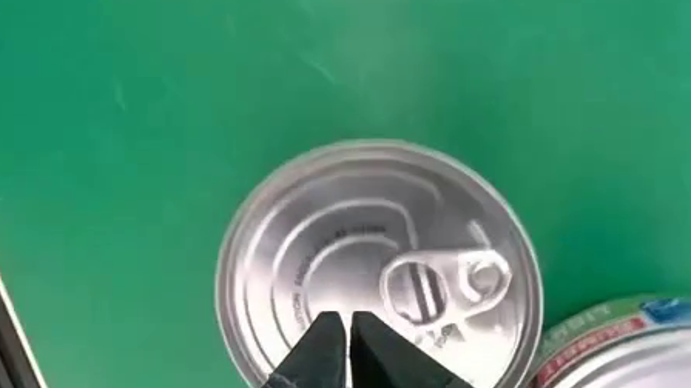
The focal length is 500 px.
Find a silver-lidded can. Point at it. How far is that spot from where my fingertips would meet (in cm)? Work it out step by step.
Where the fingertips would meet: at (356, 337), depth ≈ 10.9 cm
Silver-lidded can: at (374, 230), depth ≈ 13.1 cm
Forward = object depth - fingertip depth = 13.1 - 10.9 = 2.2 cm
Right of the fingertips ≈ 0.7 cm
Down from the fingertips ≈ -2.4 cm
Total distance = √(forward² + right² + down²) = √(2.2² + 0.7² + (-2.4)²) = 3.3 cm
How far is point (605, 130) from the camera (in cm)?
13.8
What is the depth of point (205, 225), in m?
0.17
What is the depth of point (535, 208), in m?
0.15
